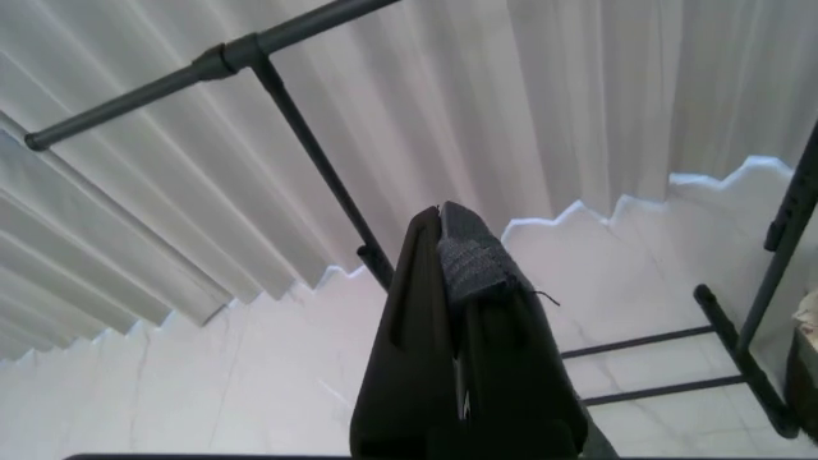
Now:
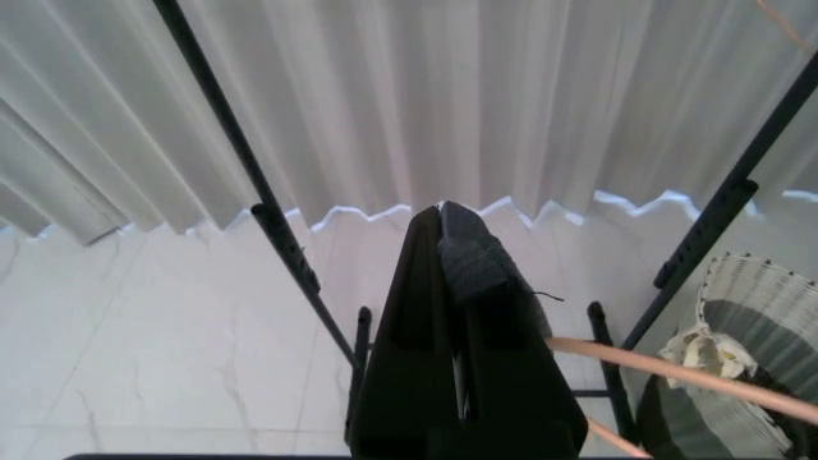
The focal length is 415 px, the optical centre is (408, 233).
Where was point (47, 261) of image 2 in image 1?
[173, 345]
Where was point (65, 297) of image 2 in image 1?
[193, 374]
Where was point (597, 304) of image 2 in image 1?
[703, 287]
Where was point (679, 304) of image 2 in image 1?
[801, 265]
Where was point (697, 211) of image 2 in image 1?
[790, 169]
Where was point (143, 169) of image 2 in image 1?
[240, 247]
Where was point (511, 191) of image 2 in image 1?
[581, 194]
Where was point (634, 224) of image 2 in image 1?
[722, 198]
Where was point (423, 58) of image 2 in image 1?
[469, 90]
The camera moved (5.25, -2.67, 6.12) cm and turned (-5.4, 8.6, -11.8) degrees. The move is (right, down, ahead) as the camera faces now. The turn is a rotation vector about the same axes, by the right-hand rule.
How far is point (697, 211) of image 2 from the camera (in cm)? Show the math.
Match in image 1: (790, 169)
Lens distortion: small
Without the rotation = (790, 169) rotated by (5.4, -8.6, 11.8) degrees = (699, 204)
Disparity in y = 204 - 211 = -7 px, too small to triangulate
Depth: about 144.7 cm
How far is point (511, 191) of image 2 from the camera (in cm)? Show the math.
Match in image 1: (581, 194)
Lens distortion: small
Without the rotation = (581, 194) rotated by (5.4, -8.6, 11.8) degrees = (521, 186)
Disparity in x = 521 - 511 = 10 px
Pixels from centre = 521 - 408 = 113 px
Depth = (focal length * move right - pixels from centre * move ahead) / disparity = (415 * 5.25 - 113 * 6.12) / 10 = (2178.75 - 691.56) / 10 = 1487.19 / 10 = 148.7 cm
